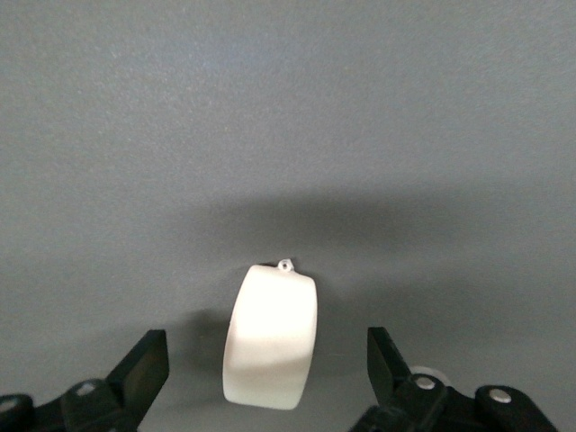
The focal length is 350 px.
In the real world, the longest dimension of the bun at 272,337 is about 7 centimeters.
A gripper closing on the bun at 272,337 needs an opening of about 4 centimeters.
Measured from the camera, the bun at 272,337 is 14 centimeters away.
